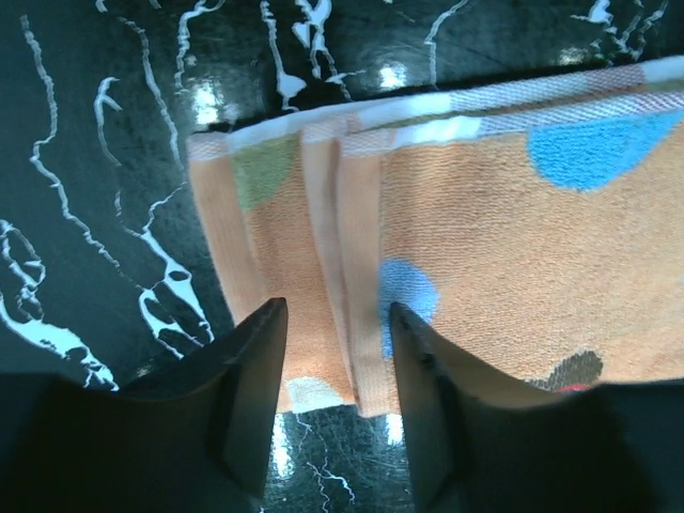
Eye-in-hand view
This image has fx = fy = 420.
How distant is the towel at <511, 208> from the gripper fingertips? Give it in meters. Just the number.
0.069
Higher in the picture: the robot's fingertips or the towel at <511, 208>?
the towel at <511, 208>
